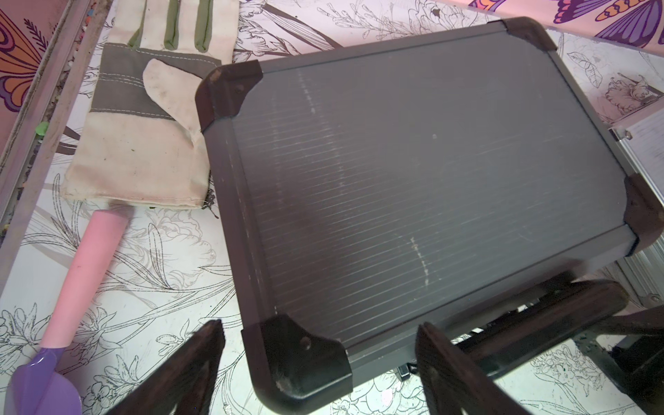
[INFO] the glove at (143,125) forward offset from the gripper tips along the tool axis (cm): 18.6
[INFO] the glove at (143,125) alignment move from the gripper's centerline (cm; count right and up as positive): [-18.3, 4.7]
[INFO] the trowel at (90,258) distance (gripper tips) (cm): 21.6
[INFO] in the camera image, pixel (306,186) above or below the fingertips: above
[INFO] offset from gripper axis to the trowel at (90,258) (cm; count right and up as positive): [-19.2, -3.7]
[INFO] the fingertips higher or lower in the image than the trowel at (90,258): lower
